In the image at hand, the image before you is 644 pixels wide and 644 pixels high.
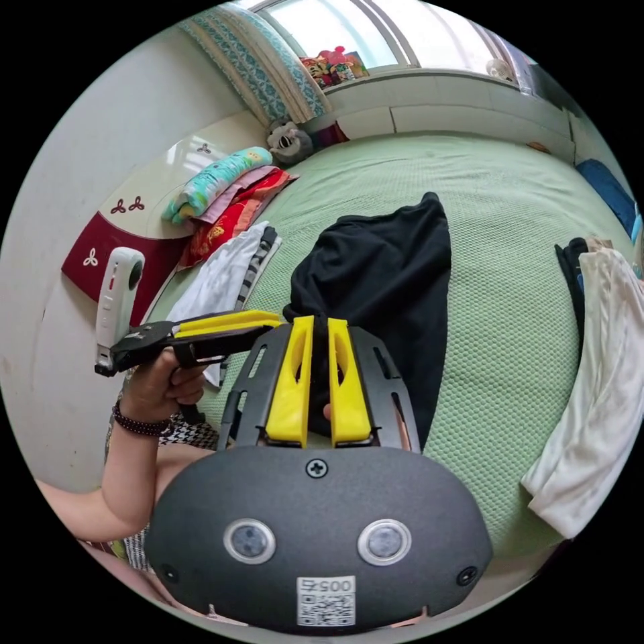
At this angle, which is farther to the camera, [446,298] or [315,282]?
[315,282]

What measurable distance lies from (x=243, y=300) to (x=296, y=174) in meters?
0.891

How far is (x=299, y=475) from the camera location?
0.043 metres

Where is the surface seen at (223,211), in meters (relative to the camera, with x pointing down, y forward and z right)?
(-0.469, 0.618, -0.415)

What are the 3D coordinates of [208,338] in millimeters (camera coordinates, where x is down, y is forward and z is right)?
(10, 149, -103)

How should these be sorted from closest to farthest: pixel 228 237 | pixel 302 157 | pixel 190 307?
pixel 190 307
pixel 228 237
pixel 302 157

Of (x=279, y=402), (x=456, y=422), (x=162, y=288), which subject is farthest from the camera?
(x=162, y=288)

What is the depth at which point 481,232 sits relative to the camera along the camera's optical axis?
0.777ft

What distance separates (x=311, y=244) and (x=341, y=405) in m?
0.391

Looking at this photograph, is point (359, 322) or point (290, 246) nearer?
point (359, 322)

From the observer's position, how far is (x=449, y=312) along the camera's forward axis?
0.214 metres

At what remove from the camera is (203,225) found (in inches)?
25.40

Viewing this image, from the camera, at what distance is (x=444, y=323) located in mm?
199

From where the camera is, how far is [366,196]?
0.411 m

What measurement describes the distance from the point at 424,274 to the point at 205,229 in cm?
82.9

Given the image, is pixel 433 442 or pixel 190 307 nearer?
pixel 433 442

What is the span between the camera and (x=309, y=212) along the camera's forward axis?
49.6 cm

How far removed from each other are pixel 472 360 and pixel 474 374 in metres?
0.017

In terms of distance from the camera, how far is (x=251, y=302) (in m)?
0.383

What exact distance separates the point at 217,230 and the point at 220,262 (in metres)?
0.306

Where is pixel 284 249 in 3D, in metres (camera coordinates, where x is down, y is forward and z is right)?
(-0.186, 0.427, -0.097)

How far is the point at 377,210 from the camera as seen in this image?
0.367 metres

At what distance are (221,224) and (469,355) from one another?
835mm
